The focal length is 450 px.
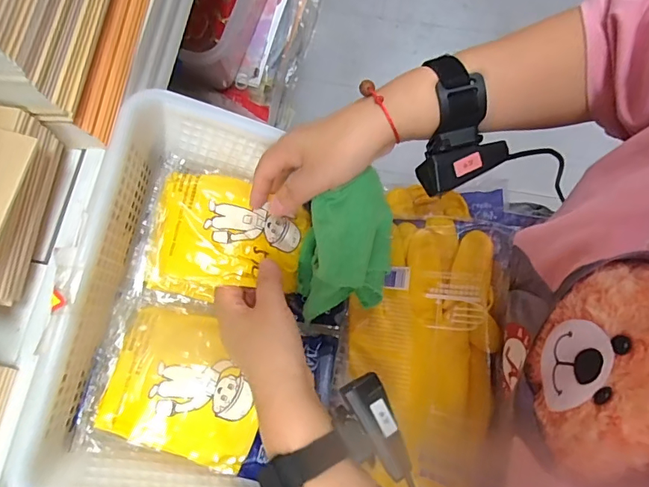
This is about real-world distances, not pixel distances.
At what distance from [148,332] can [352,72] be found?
0.863 m

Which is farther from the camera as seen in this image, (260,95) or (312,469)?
(260,95)

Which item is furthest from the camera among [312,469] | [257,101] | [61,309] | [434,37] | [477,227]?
[434,37]

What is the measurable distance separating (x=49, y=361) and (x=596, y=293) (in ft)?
1.188

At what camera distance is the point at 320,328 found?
1.493ft

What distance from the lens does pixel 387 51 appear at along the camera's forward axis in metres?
1.094

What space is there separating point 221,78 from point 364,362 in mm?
558

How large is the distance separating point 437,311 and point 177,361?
23.9 cm

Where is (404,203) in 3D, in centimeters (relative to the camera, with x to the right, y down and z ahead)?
(7.8, -3.9, 43.6)

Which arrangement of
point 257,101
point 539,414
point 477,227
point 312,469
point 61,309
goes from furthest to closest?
1. point 257,101
2. point 477,227
3. point 61,309
4. point 312,469
5. point 539,414

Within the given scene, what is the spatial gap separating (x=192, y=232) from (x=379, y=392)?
209mm

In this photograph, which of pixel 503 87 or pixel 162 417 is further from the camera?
pixel 162 417

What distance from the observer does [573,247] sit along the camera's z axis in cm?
24.3

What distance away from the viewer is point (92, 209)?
35.4 cm

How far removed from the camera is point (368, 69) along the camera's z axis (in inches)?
42.70

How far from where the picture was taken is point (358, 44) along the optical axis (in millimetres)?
1092

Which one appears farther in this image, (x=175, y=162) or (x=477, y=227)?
(x=175, y=162)

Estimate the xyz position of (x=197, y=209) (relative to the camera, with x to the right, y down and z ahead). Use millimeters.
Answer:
(-117, -31, 411)

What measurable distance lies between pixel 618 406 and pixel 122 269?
15.58 inches

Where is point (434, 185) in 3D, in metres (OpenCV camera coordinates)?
(0.088, -0.046, 0.356)

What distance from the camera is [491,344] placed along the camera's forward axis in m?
0.356

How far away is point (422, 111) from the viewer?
13.19 inches

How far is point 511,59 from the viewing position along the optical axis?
0.333 metres
